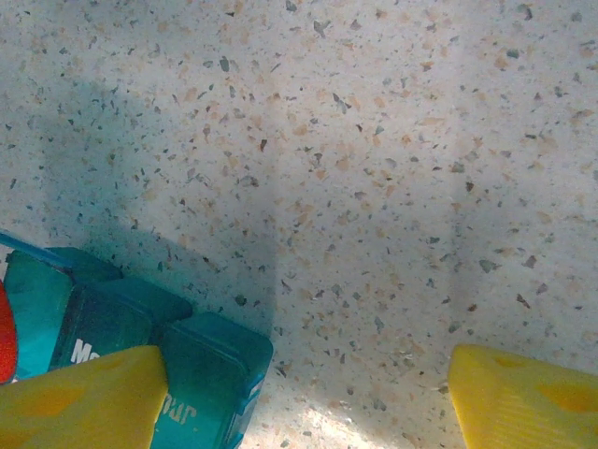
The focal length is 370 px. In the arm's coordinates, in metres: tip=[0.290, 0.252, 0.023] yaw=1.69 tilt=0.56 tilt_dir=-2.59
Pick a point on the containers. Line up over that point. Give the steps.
Containers: pixel (201, 360)
Spot straight below the gripper: (318, 348)
Offset right in the image ≈ -0.027 m
Offset up in the image ≈ 0.001 m
Image right, in the arm's axes = (cos(yaw), sin(yaw)) = (cos(1.69), sin(1.69)) = (-0.119, 0.993)
Image up, in the arm's axes = (-sin(yaw), cos(yaw)) = (-0.993, -0.119)
Move = offset right × image right + offset up × image up = -0.027 × (-0.119, 0.993) + 0.001 × (-0.993, -0.119) = (0.002, -0.027) m
Target = tip + move = (0.290, 0.252) + (0.002, -0.027) = (0.292, 0.225) m
Length of the move = √(0.002² + (-0.027)²) = 0.027 m
Lined up to begin with (within 0.02 m)? 0.027 ≥ 0.02, so no
